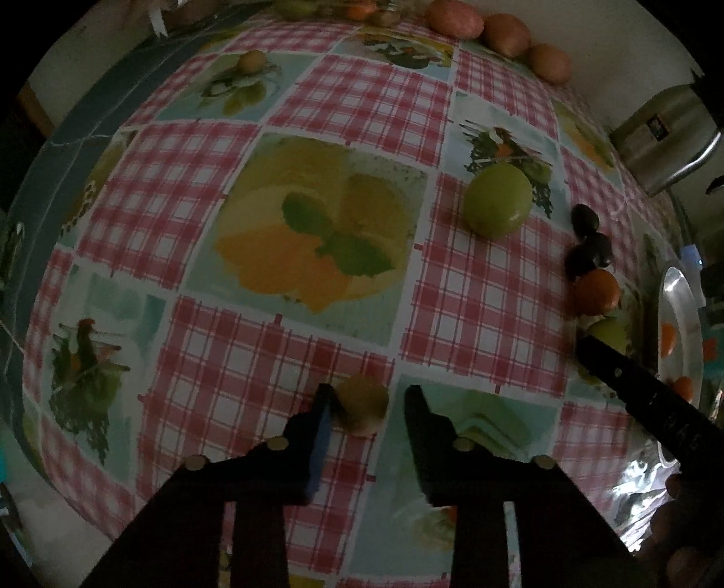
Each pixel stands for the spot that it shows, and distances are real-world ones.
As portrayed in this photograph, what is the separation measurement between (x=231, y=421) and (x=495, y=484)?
0.392ft

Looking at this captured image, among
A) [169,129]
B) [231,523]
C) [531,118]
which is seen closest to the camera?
[231,523]

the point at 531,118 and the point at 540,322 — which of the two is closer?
the point at 540,322

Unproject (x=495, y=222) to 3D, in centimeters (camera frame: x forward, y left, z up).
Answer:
(13.2, -7.0, 5.2)

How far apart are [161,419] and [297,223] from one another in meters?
0.132

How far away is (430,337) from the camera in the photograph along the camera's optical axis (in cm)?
14.1

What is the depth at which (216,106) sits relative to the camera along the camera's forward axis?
14.9 centimetres

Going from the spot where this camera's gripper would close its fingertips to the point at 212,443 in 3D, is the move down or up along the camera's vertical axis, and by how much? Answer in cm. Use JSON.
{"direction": "down", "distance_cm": 3.0}

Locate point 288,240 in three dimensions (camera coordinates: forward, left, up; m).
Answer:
(0.140, 0.042, 0.041)

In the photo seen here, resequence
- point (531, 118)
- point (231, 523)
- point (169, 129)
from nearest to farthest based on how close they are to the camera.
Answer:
point (231, 523), point (169, 129), point (531, 118)

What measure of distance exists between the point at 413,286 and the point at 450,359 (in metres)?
0.043

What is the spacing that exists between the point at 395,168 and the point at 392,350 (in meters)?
0.112

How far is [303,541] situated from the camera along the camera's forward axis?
11.1cm

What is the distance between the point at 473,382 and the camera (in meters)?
0.140

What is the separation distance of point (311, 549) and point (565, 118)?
47.2 cm

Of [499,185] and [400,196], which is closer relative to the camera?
[499,185]

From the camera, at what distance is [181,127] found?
14.2 cm

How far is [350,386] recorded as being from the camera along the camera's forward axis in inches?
4.61

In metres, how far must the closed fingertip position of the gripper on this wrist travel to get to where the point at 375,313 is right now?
0.039

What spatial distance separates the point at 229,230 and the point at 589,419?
0.902 ft

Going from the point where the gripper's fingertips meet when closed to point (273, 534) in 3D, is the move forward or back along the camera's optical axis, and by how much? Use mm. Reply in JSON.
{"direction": "back", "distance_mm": 84}

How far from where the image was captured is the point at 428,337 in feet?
0.463

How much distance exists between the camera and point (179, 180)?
0.136m

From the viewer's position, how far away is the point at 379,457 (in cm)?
12.7

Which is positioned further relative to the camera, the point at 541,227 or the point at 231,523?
the point at 541,227

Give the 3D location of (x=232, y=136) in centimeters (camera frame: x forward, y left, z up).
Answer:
(14.6, 9.3, 12.6)

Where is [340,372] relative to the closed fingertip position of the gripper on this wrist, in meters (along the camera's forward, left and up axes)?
(0.002, 0.012, 0.008)
